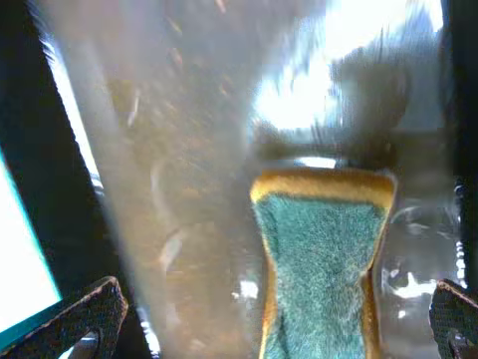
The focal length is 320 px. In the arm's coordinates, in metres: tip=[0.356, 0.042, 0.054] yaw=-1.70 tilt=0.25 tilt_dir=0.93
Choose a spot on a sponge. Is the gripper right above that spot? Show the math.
Sponge: at (321, 207)
Going straight down, the gripper lands at: (294, 240)
Error right in the image ≈ 0.009 m
Error up in the image ≈ 0.014 m
Image right, in the arm's axes = (cos(yaw), sin(yaw)) = (cos(-1.70), sin(-1.70)) = (-0.129, -0.992)
Image up, in the arm's axes = (-sin(yaw), cos(yaw)) = (0.992, -0.129)
Move = error right · image right + error up · image up = 0.009 · (-0.129, -0.992) + 0.014 · (0.992, -0.129) = (0.013, -0.011) m
Target = tip + move = (0.356, 0.042) + (0.013, -0.011) = (0.369, 0.031) m
Length of the move = √(0.013² + (-0.011)²) = 0.017 m
Lined up (within 0.02 m)? 0.017 < 0.02, so yes
